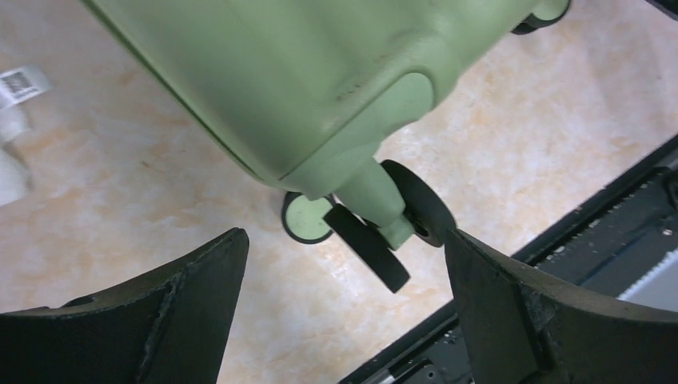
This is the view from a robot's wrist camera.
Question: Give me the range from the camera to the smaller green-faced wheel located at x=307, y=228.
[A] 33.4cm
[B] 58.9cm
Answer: [A]

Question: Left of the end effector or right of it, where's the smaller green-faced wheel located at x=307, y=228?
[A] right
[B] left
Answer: [B]

